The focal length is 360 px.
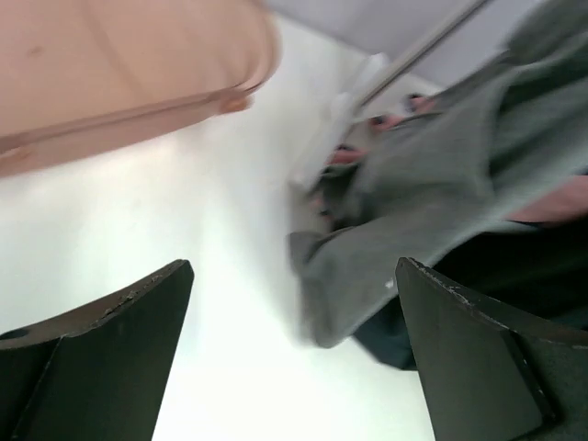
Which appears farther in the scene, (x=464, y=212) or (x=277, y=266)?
(x=277, y=266)

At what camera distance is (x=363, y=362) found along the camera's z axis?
0.412 meters

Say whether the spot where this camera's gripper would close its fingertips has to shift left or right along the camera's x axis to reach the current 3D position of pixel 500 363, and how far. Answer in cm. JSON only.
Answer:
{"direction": "right", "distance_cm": 4.5}

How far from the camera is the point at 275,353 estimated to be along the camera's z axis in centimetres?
36.3

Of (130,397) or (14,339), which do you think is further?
(130,397)

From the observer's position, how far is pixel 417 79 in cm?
72.0

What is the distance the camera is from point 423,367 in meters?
0.118

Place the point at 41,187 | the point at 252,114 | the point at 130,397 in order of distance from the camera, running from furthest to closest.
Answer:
the point at 252,114 → the point at 41,187 → the point at 130,397

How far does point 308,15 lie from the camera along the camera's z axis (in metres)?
0.590

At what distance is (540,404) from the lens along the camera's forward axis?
6.1cm

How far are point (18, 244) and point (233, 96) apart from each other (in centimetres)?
21.7

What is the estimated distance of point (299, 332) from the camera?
384 millimetres

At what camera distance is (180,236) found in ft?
1.174

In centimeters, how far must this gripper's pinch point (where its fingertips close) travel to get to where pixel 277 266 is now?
25.4

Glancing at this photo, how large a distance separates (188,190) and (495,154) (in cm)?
28.7

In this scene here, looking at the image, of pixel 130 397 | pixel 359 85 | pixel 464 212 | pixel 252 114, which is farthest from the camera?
pixel 359 85

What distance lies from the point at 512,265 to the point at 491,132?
0.171 metres

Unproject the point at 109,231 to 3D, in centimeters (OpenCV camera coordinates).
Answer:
(-16.7, 0.9, 32.7)

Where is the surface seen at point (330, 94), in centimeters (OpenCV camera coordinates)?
(6.1, -20.0, 55.7)

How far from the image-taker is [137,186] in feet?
1.162

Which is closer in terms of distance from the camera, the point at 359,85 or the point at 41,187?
the point at 41,187

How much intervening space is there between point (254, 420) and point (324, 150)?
1.099ft

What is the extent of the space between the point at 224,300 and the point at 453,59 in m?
0.680

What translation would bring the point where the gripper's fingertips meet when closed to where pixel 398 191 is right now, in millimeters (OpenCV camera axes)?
(96, -44, 165)

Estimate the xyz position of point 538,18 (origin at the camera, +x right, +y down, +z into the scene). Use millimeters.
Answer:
(168, -137, 236)

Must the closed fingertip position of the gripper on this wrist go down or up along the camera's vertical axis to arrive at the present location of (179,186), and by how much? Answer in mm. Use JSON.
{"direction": "up", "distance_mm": 55}

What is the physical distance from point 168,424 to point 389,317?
0.257m
